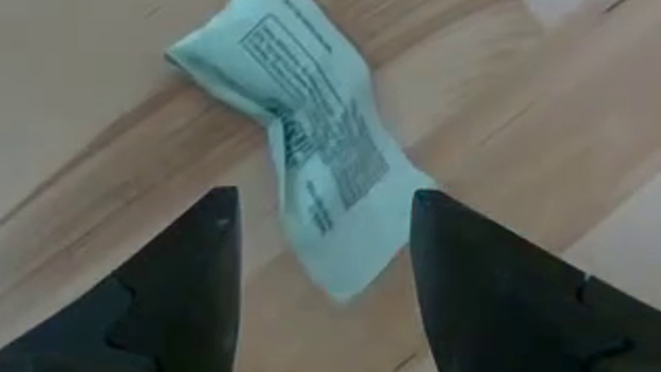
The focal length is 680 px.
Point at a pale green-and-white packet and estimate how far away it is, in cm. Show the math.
Position in the image: (308, 130)
Endpoints: (228, 0), (395, 258)
Size in the image = √((395 − 228)² + (258 − 0)²) = 307 px
Real size ≈ 5.9 cm
Distance = focal length × real size / size in the image = 680 × 5.9 / 307 = 13.1 cm
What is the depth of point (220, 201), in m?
0.101
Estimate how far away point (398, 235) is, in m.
0.133
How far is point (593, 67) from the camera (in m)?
0.137
